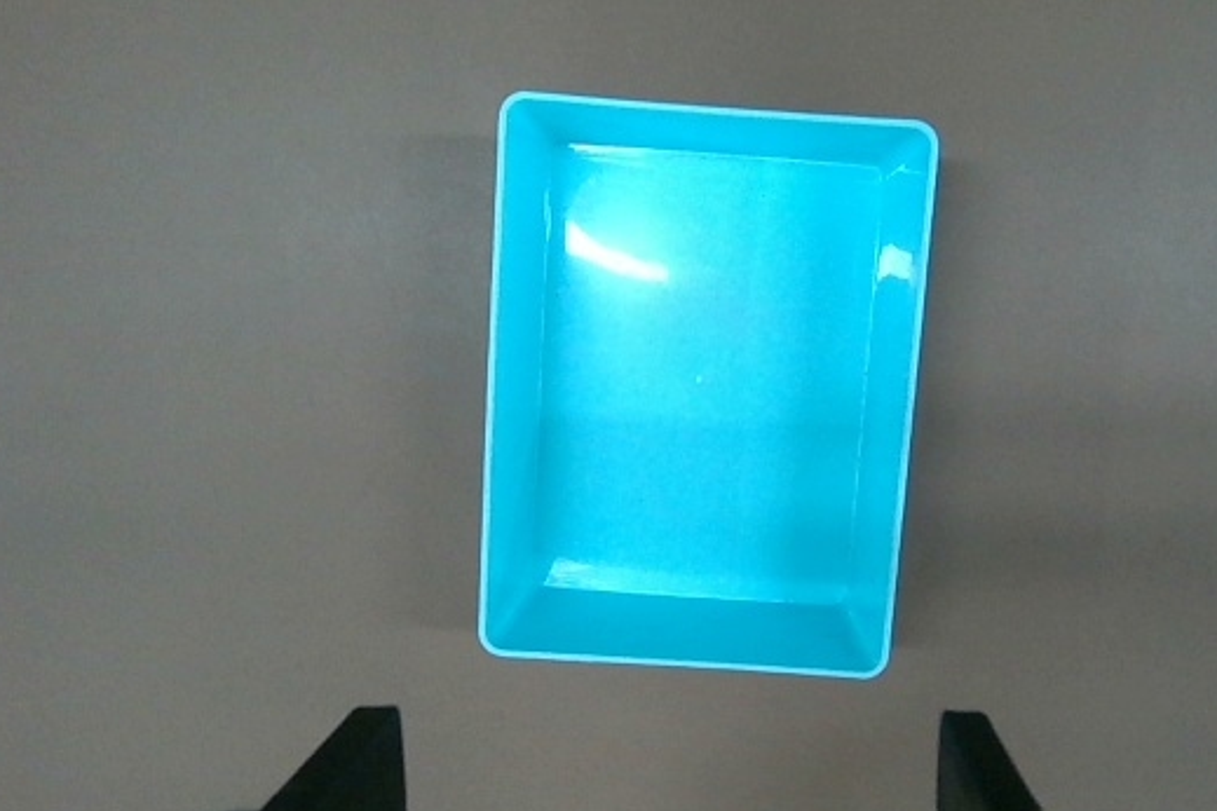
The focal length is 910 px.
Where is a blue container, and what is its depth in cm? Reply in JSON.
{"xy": [706, 298], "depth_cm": 60.7}
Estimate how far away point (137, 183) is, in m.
0.590
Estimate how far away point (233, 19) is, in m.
0.578
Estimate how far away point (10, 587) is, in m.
0.622
